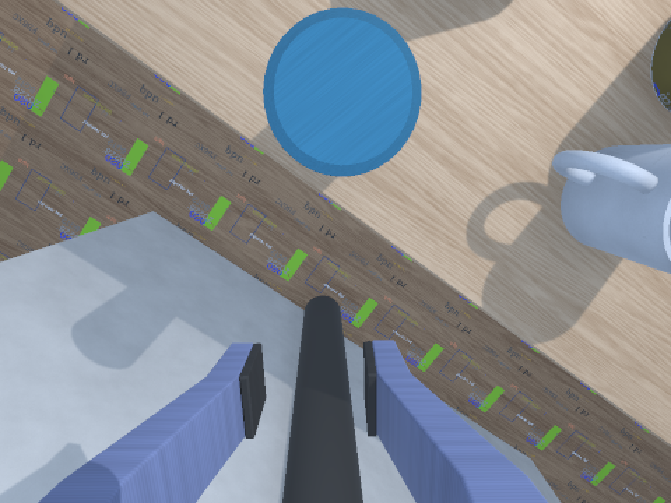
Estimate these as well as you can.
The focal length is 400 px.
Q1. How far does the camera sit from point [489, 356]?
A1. 101.7 cm

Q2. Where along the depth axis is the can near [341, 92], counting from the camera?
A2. 12.8 cm

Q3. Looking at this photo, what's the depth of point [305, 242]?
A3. 93.2 cm

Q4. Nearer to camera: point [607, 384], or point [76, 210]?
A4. point [607, 384]

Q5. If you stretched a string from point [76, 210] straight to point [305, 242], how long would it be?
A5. 51.9 cm

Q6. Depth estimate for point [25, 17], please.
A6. 80.5 cm

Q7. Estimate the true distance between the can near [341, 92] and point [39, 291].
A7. 50.5 cm

